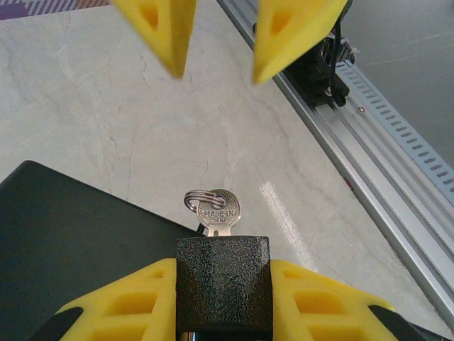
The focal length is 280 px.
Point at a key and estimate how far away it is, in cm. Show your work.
Pixel: (220, 211)
Edge pixels: (197, 212), (240, 212)
Apparent size = 240 - 197 = 43 px
Real size ~ 1.6 cm
Distance from the camera = focal length * real size / apparent size = 280 * 1.6 / 43 = 10.4 cm
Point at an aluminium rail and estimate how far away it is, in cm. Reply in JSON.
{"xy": [369, 156], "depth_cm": 35.5}
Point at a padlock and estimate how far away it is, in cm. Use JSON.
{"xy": [224, 283], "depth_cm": 8.1}
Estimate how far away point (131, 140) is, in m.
0.346
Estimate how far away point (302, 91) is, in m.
0.401
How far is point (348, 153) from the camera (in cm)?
35.6
